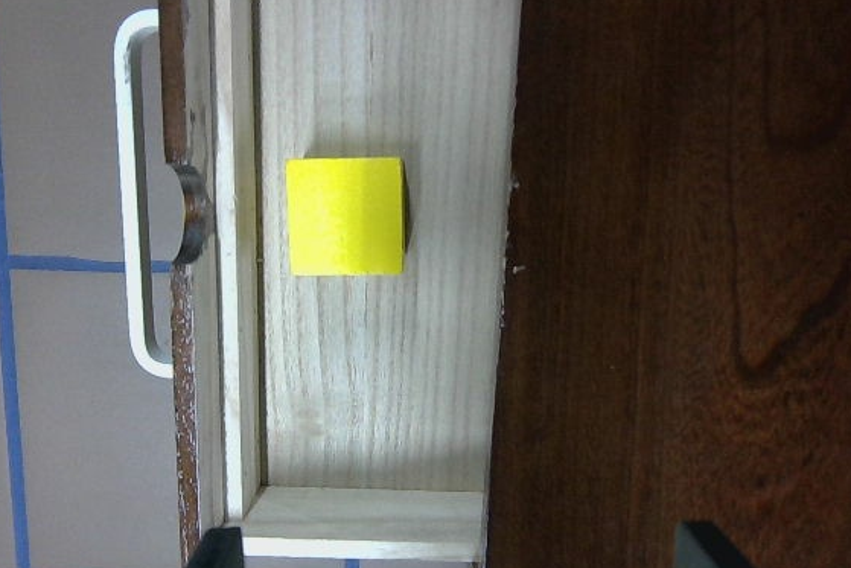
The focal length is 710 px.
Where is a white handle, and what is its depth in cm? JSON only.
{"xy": [140, 25], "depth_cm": 30.0}
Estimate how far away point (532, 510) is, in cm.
28.3
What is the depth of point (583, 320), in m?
0.268
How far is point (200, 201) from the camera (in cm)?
29.4
